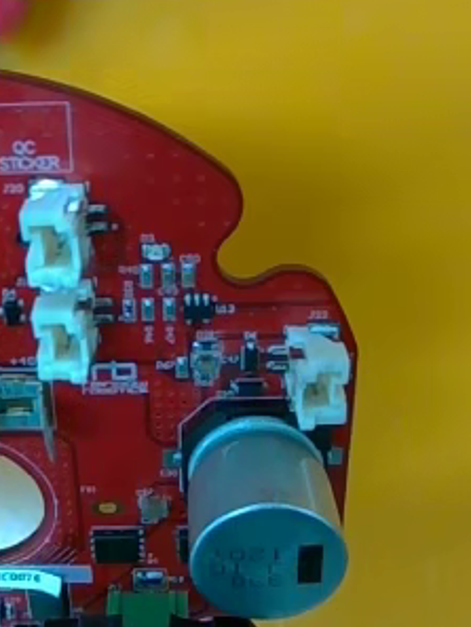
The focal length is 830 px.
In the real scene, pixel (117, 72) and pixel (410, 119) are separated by 1.9 inches, point to point.
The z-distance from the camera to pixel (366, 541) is 6.4 inches.
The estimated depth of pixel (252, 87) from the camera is 5.2 inches.
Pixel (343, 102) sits 5.2 inches from the camera.
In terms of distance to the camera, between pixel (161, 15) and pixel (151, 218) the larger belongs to pixel (161, 15).
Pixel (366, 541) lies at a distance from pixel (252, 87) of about 3.5 inches.
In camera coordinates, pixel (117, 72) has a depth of 5.1 inches.
